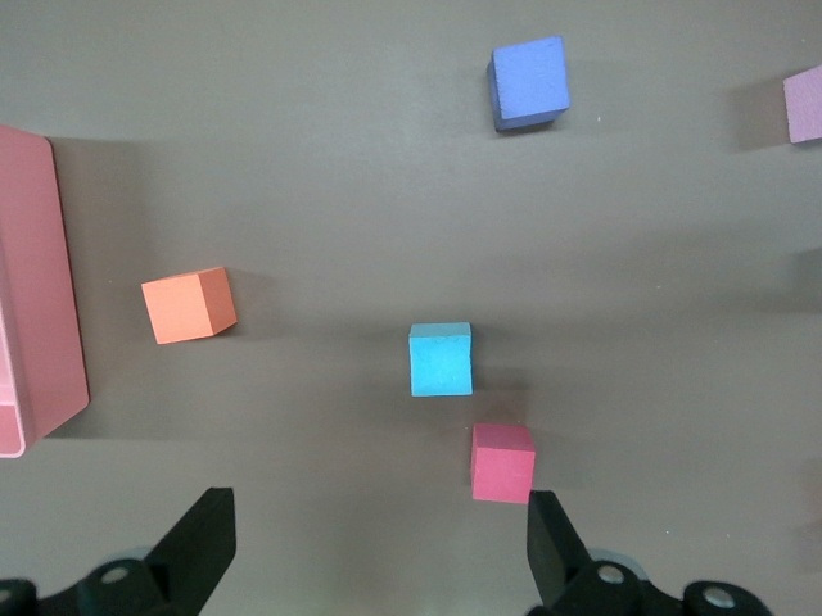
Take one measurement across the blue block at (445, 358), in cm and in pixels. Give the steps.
Actual span ≈ 5.7 cm
Edge pixels: (410, 360), (471, 358)
Span in pixels = sqrt((471 - 410)^2 + (360 - 358)^2) = 61 px
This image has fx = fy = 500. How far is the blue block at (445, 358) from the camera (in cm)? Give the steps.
Depth = focal length * actual span / span in pixels = 500 * 5.7 / 61 = 46.7 cm
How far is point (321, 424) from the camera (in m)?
0.56
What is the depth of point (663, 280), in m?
0.51
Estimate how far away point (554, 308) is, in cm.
52.1
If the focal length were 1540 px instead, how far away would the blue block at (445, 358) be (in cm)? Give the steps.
Depth = focal length * actual span / span in pixels = 1540 * 5.7 / 61 = 143.9 cm
